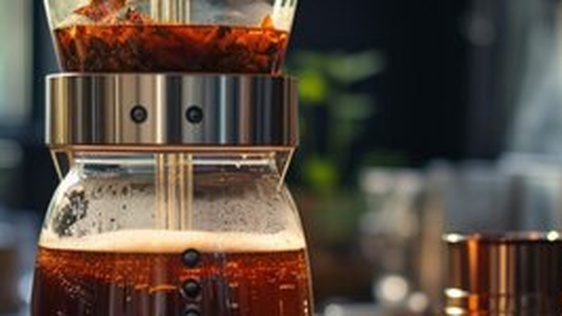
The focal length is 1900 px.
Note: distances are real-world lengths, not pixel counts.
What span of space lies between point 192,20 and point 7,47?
2556mm

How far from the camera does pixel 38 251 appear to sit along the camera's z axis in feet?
4.56

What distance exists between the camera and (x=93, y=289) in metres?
1.32

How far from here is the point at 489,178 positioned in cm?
315

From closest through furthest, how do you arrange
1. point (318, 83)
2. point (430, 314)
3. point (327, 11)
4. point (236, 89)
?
point (236, 89) < point (430, 314) < point (318, 83) < point (327, 11)

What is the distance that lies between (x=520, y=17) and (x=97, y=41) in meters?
2.14

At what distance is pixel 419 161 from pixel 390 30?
0.29 m

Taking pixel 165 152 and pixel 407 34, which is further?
pixel 407 34

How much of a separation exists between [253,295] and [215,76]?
0.16 metres

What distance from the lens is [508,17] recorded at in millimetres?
3445

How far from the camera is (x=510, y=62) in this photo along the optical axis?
3.43 meters

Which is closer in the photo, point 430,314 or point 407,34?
point 430,314

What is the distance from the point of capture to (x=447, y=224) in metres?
3.19

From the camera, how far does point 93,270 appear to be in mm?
1325

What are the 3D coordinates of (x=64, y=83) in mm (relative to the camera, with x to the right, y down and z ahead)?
(-154, -53, 1340)

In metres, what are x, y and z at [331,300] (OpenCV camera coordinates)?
(0.08, 0.22, 2.99)

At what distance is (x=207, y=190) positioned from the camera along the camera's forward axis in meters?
1.35

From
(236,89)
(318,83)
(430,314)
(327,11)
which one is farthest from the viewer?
(327,11)

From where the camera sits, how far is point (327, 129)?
13.3ft

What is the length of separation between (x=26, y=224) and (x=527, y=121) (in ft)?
3.08

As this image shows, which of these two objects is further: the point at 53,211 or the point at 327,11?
the point at 327,11

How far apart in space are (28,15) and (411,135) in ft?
2.84

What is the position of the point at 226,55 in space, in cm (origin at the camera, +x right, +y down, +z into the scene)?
(-4, -7, 135)
